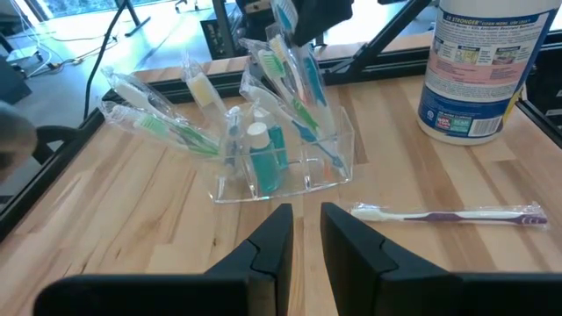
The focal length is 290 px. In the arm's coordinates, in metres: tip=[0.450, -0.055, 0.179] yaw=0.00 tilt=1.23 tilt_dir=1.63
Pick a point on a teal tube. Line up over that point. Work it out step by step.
Teal tube: pixel (266, 160)
Where the gripper would land: below the picture
Gap right in the picture ≈ -0.048 m
Gap up in the picture ≈ 0.180 m
Picture right, in the arm's axes = (cos(yaw), sin(yaw)) = (cos(0.00), sin(0.00)) = (1.000, 0.000)
Picture up, in the arm's axes = (-sin(yaw), cos(yaw)) = (0.000, 1.000)
Move = gap right * picture right + gap up * picture up = -0.048 * (1.000, 0.000) + 0.180 * (0.000, 1.000) = (-0.048, 0.180) m
Goal = tip + move = (0.450, -0.055) + (-0.048, 0.180) = (0.402, 0.125) m
Length of the move = sqrt((-0.048)^2 + 0.180^2) = 0.186 m
Already lined up (within 0.02 m)? 0.186 >= 0.02, so no
